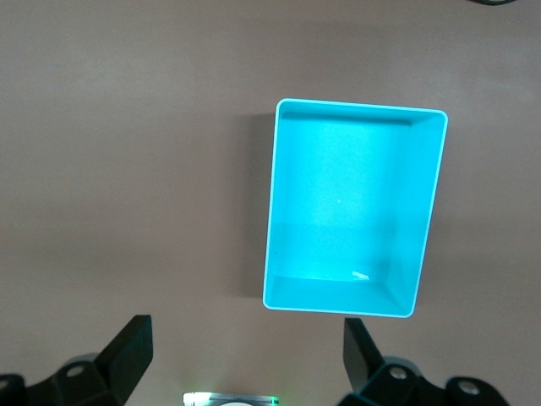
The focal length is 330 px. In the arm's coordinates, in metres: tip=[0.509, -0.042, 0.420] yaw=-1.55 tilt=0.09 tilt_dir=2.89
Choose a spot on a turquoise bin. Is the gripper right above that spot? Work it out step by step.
Turquoise bin: pixel (287, 211)
Going straight down, the gripper lands at: (269, 191)
Offset right in the image ≈ 0.032 m
Offset up in the image ≈ -0.038 m
Image right, in the arm's axes = (cos(yaw), sin(yaw)) = (cos(-1.55), sin(-1.55)) = (0.021, -1.000)
Image up, in the arm's axes = (-sin(yaw), cos(yaw)) = (1.000, 0.021)
Move = offset right × image right + offset up × image up = 0.032 × (0.021, -1.000) + (-0.038) × (1.000, 0.021) = (-0.037, -0.033) m
Target = tip + move = (0.509, -0.042) + (-0.037, -0.033) = (0.472, -0.075) m
Length of the move = √((-0.037)² + (-0.033)²) = 0.050 m
Lined up (within 0.02 m)? 0.050 ≥ 0.02, so no
